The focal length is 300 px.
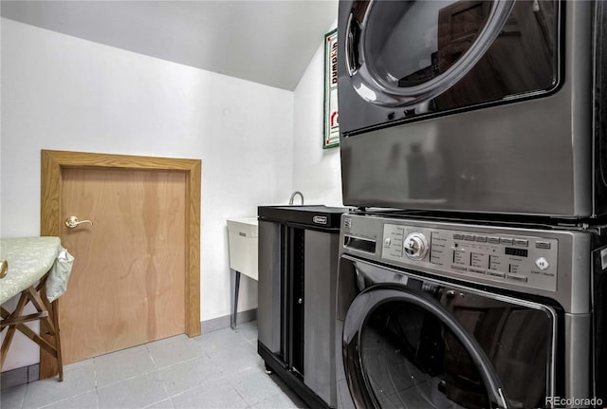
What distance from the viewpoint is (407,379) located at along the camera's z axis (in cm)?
96

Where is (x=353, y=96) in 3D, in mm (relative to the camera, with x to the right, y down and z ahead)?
(183, -396, 1116)

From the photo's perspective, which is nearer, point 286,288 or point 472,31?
point 472,31

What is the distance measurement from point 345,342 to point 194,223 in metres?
1.73

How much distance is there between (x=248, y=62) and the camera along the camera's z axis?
252cm

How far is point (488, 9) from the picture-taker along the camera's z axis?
713 millimetres

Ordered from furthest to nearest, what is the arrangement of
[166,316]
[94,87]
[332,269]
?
[166,316] > [94,87] > [332,269]

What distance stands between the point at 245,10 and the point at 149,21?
2.11 ft

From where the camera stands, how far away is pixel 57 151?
6.27 ft

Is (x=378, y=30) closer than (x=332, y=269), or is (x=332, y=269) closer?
(x=378, y=30)

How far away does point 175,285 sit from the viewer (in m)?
2.46

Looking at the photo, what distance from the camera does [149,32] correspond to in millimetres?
2066

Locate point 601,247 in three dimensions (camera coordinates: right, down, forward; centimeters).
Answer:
(62, 9, 64)

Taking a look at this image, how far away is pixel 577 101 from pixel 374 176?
546mm

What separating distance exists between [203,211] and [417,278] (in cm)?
201

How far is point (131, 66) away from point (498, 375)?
2.58 meters

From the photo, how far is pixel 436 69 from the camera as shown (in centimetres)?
85

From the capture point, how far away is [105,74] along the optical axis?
81.0 inches

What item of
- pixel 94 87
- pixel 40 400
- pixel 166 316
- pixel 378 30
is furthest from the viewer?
pixel 166 316

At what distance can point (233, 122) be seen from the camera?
2.61 meters

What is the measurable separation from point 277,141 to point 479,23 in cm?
223

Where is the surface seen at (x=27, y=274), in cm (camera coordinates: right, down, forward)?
(-108, 27, 119)

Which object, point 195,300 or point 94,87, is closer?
point 94,87
